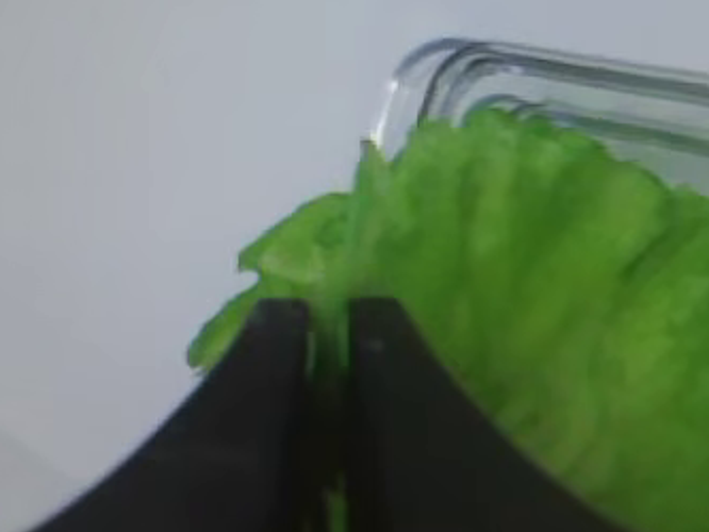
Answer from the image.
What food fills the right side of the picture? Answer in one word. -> Lettuce
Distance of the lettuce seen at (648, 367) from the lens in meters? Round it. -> 0.16 m
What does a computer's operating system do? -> It manages the computer's hardware and lets other programs run on it.
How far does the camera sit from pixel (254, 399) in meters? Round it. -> 0.09 m
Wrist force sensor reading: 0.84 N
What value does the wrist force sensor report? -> 0.84 N
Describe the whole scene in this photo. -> Bright green, ruffled lettuce lies in a clear container with rounded corners and spills over its left edge. The container sits on a plain white or pale grey surface. Dark, blurry gripper fingers reach in from the bottom of the picture.
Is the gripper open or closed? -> The gripper is nearly closed, with only a narrow gap between its fingers.
